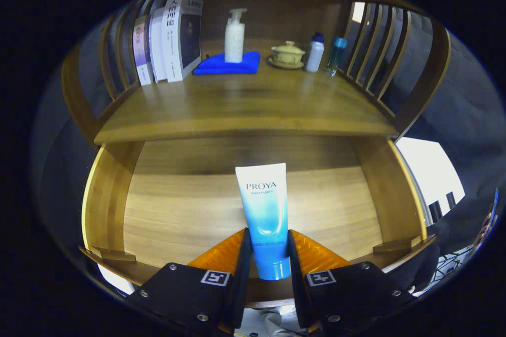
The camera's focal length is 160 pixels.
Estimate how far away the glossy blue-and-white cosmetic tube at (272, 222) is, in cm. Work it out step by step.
Real size: about 3.3 cm
Opposite edges: (247, 224), (288, 221)
Size in pixels = sqrt((288 - 247)^2 + (224 - 221)^2) = 41 px
Distance from the camera = focal length * real size / size in pixels = 160 * 3.3 / 41 = 12.9 cm
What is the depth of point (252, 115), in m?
0.21
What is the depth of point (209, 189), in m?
0.26
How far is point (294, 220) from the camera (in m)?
0.25
